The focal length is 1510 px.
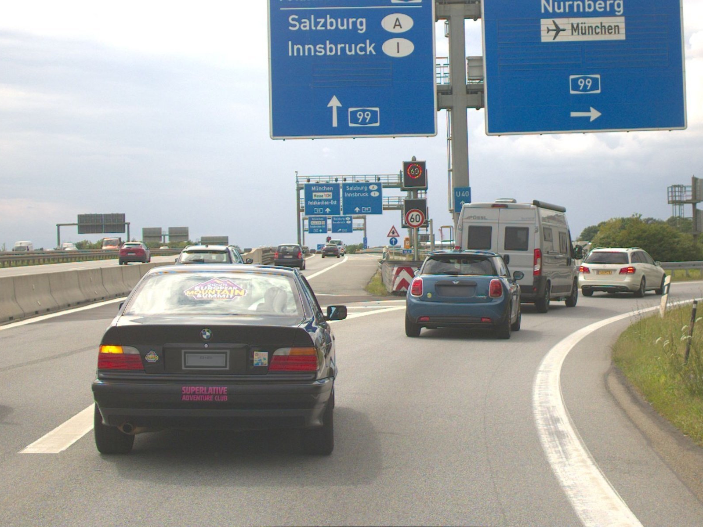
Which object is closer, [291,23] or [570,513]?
[570,513]

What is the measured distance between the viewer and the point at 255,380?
9749 mm

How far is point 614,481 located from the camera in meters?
9.76

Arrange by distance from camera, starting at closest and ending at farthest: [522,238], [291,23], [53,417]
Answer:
[53,417], [522,238], [291,23]

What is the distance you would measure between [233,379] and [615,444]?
332 centimetres

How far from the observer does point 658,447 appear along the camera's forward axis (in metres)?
11.2

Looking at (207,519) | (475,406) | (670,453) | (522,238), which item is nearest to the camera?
(207,519)

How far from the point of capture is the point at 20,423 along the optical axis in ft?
41.5

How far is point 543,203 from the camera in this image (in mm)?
33822

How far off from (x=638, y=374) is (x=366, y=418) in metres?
5.44

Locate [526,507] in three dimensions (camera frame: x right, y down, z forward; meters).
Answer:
(1.02, 1.41, 8.78)

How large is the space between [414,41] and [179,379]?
141ft

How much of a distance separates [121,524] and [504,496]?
238cm

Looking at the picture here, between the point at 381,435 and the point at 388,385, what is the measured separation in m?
4.09

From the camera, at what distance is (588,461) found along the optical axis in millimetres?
10570

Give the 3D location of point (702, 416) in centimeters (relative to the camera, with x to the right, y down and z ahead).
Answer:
(296, 128, 1266)

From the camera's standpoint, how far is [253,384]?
383 inches

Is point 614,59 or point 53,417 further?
point 614,59

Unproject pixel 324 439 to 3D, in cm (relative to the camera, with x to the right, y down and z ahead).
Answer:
(-19, 119, 1023)

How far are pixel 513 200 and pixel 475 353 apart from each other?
14.0 m

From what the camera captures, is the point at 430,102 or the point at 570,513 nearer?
the point at 570,513

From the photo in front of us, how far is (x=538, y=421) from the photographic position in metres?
12.9

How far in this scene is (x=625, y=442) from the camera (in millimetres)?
11571
